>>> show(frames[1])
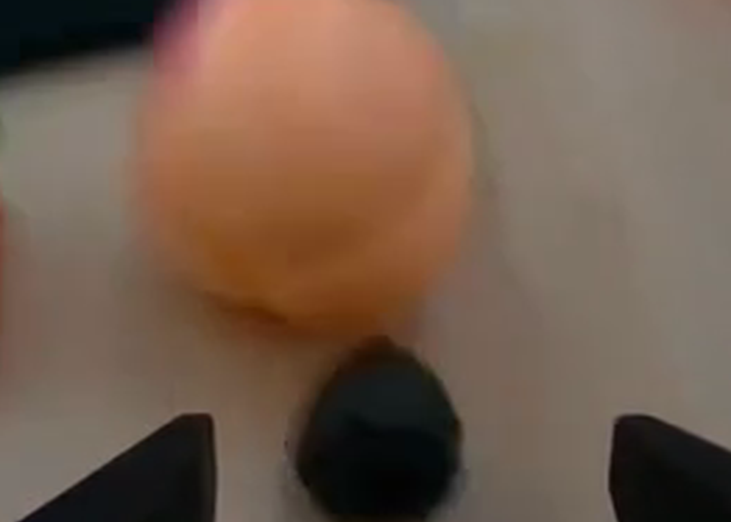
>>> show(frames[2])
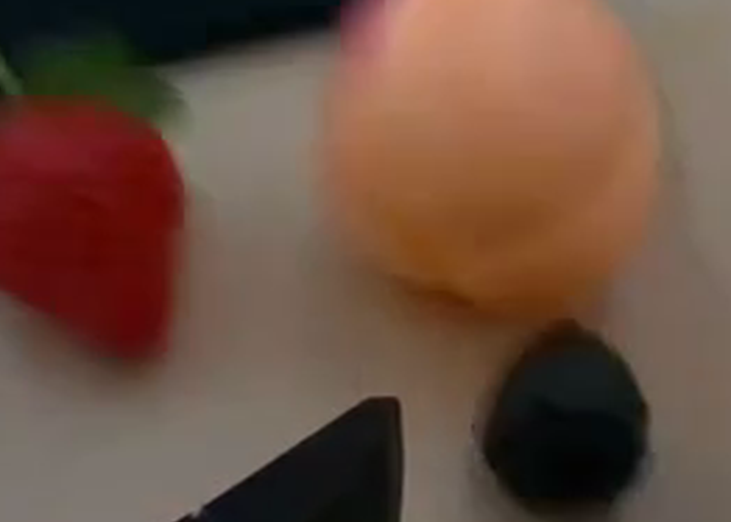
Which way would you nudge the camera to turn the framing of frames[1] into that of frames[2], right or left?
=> left
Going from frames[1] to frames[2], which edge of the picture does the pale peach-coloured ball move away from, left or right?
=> left
